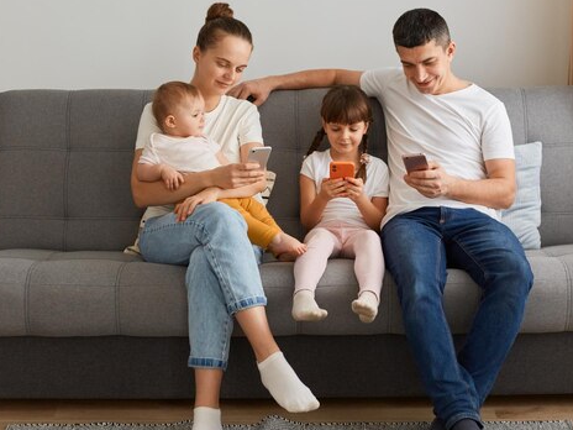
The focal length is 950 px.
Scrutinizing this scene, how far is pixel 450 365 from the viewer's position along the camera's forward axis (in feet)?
7.74

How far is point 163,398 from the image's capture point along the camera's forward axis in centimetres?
275

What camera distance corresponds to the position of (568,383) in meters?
2.66

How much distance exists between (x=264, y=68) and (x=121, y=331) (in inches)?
54.5

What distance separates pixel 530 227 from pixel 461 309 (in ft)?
1.75

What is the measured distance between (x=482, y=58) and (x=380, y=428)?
5.31 ft

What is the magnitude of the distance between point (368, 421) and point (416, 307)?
40cm

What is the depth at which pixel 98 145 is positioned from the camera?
10.2 feet

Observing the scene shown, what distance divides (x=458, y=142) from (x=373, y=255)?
1.57ft

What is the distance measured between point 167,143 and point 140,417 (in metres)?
0.78

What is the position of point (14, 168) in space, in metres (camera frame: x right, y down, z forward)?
(-0.89, -0.15, 3.09)

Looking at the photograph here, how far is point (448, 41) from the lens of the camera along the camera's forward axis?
278cm

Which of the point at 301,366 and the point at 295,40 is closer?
the point at 301,366

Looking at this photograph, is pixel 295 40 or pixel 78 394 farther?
pixel 295 40

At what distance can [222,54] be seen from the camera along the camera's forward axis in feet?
9.21

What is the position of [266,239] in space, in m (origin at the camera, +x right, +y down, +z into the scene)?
(-0.06, 0.07, 2.74)

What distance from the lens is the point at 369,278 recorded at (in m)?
2.51

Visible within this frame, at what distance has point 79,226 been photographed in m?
3.08

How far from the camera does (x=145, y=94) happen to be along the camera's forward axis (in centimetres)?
314

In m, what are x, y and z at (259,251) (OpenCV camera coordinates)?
(-0.08, 0.11, 2.77)
